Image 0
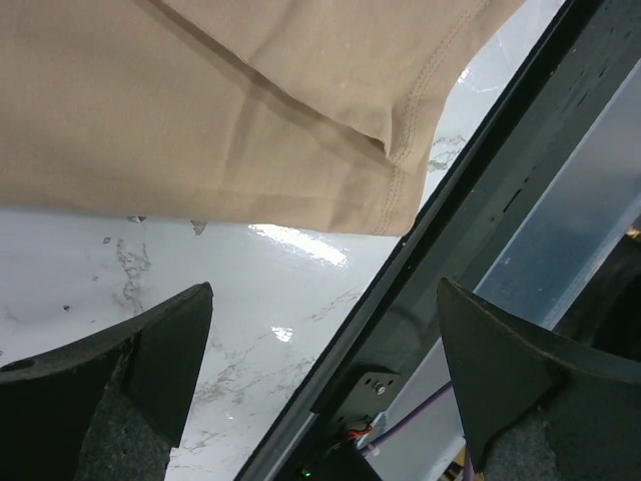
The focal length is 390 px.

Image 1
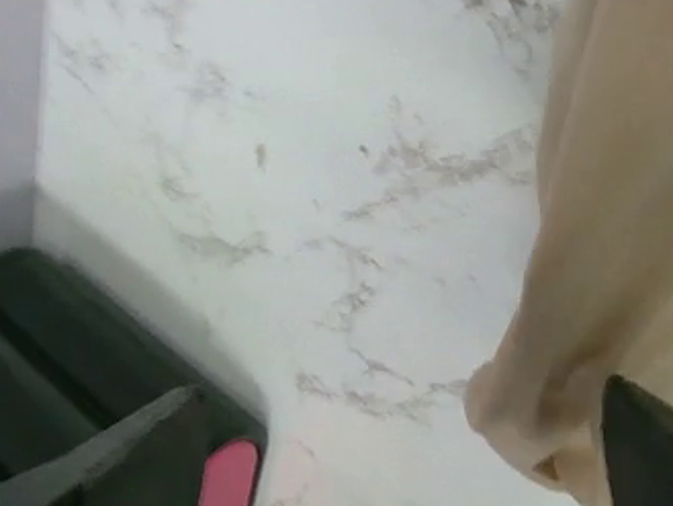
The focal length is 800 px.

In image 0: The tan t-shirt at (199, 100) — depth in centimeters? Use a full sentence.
The tan t-shirt at (199, 100) has a depth from the camera of 13.8 centimeters.
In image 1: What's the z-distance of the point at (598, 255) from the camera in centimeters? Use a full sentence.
The estimated depth of the point at (598, 255) from the camera is 14.9 centimeters.
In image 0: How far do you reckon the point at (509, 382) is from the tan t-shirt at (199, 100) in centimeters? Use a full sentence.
As the crow flies, the point at (509, 382) to the tan t-shirt at (199, 100) is 12.9 centimeters.
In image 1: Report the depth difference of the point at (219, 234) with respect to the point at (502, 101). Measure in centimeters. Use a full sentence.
Seen from the camera, the point at (219, 234) lies further off than the point at (502, 101) by about 12.5 centimeters.
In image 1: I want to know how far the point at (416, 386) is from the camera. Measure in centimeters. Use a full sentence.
The distance between the lens and the point at (416, 386) is 34.9 centimeters.
